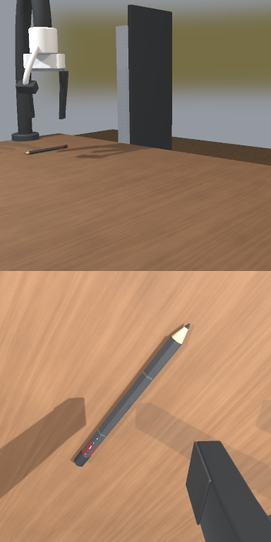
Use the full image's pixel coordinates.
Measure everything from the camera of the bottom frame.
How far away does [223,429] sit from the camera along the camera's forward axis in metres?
0.233

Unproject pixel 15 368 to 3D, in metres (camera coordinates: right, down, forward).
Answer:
(-0.081, -0.026, 0.184)

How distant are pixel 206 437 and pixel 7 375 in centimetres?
16.1

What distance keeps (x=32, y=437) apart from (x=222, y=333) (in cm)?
15.9

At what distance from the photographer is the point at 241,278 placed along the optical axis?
167 mm

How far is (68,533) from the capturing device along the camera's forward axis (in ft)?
0.987

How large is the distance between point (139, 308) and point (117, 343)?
25mm

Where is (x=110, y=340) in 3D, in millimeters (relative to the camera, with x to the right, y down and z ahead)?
(-16, -42, 180)

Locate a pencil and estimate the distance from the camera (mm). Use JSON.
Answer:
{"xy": [132, 394], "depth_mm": 195}

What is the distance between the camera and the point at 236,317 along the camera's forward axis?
180 millimetres

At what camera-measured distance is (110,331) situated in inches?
6.94

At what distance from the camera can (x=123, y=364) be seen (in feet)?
0.624

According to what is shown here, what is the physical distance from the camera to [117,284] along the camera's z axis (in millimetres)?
161

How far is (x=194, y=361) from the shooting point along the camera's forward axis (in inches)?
7.67

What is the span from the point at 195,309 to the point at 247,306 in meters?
0.032
